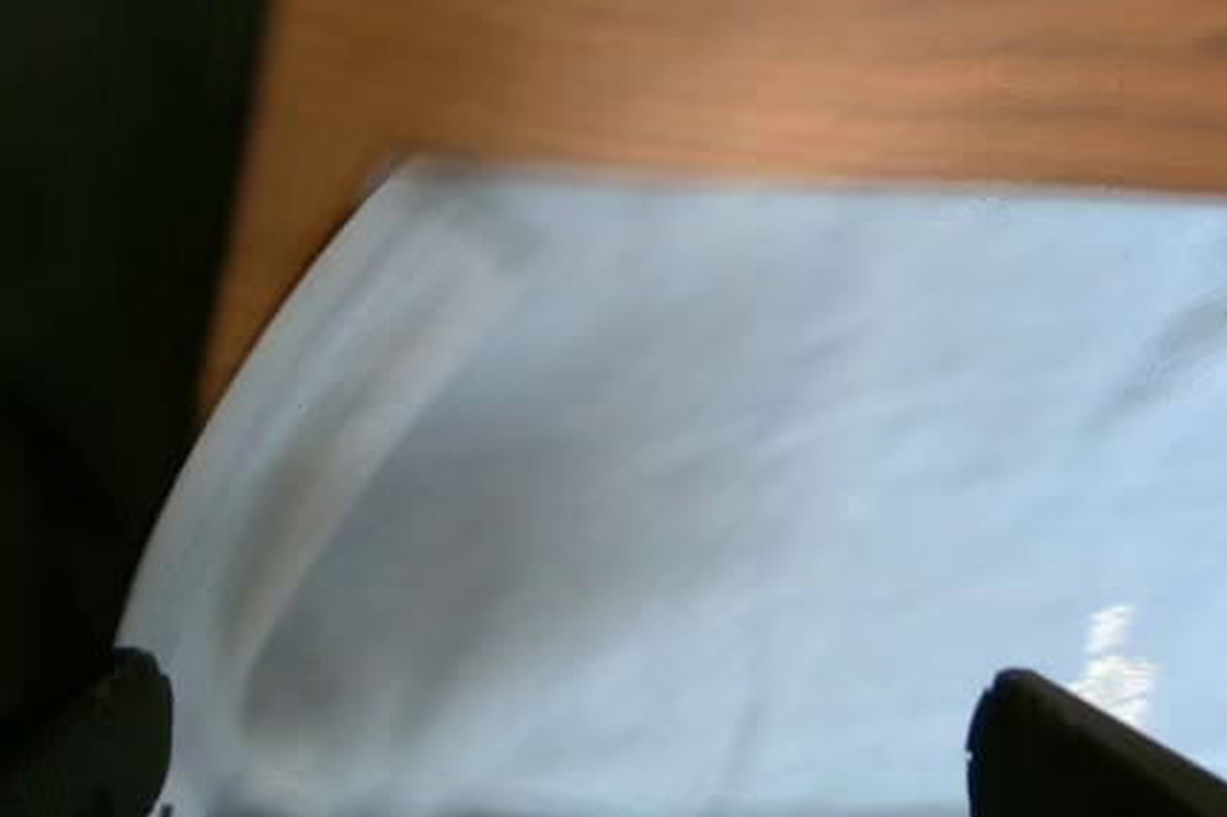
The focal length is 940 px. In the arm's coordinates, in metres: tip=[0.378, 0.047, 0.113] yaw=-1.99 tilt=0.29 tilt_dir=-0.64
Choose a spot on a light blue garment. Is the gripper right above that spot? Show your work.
Light blue garment: at (692, 465)
Where the gripper would land: (538, 431)
Error right in the image ≈ 0.037 m
Error up in the image ≈ -0.009 m
Image right, in the arm's axes = (cos(yaw), sin(yaw)) = (cos(-1.99), sin(-1.99)) = (-0.407, -0.913)
Image up, in the arm's axes = (-sin(yaw), cos(yaw)) = (0.913, -0.407)
Move = error right × image right + error up × image up = 0.037 × (-0.407, -0.913) + (-0.009) × (0.913, -0.407) = (-0.023, -0.030) m
New position = tip + move = (0.378, 0.047) + (-0.023, -0.030) = (0.355, 0.017) m
Length of the move = √((-0.023)² + (-0.030)²) = 0.038 m
Lined up (within 0.02 m)? 0.038 ≥ 0.02, so no
